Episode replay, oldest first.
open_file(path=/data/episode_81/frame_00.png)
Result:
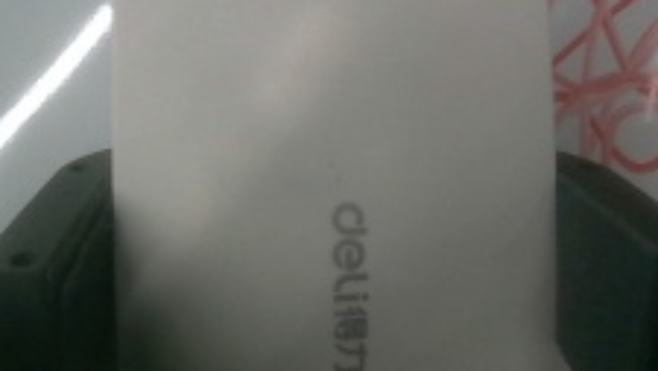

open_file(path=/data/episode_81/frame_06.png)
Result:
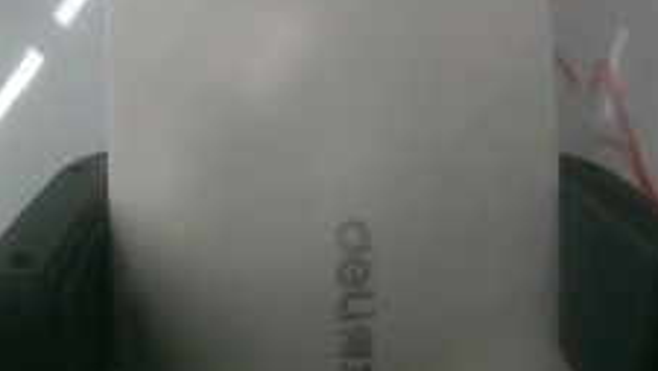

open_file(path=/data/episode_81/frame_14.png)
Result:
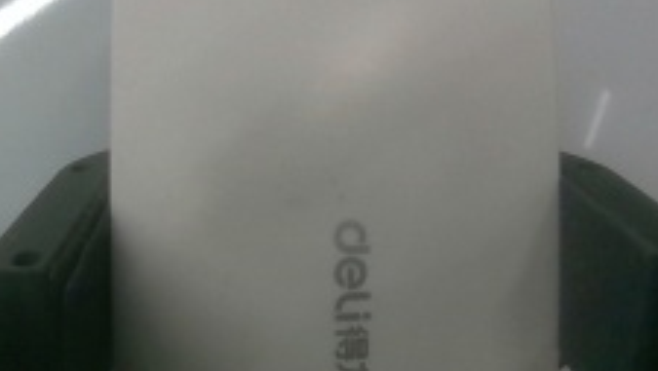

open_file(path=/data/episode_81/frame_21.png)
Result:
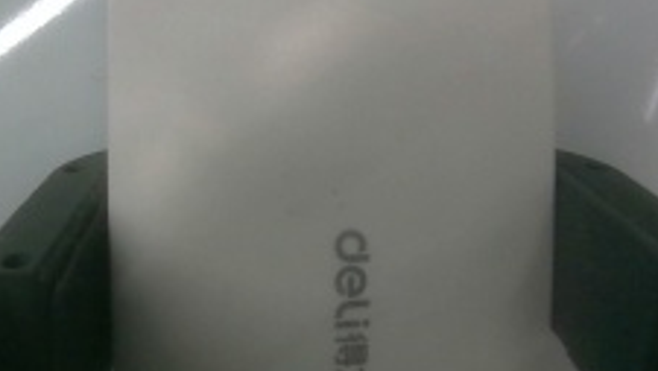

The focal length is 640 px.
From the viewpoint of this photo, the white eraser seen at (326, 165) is 0.08m away.
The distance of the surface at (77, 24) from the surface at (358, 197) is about 0.06m.
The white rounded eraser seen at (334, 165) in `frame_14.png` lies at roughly 0.08m from the camera.
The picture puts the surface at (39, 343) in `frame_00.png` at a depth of 0.07m.
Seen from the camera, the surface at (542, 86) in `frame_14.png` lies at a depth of 0.09m.
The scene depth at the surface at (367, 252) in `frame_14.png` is 0.08m.
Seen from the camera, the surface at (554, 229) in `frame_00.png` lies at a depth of 0.09m.
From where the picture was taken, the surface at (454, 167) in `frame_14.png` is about 0.08m away.
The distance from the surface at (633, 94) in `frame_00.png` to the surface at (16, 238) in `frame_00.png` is 0.11m.
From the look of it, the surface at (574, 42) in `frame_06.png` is 0.12m from the camera.
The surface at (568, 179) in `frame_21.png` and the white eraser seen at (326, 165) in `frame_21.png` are 0.03m apart.
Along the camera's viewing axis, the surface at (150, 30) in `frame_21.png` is 0.07m out.
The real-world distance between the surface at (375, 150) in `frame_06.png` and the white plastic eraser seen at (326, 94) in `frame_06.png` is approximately 0.01m.
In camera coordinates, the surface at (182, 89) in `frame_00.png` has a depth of 0.08m.
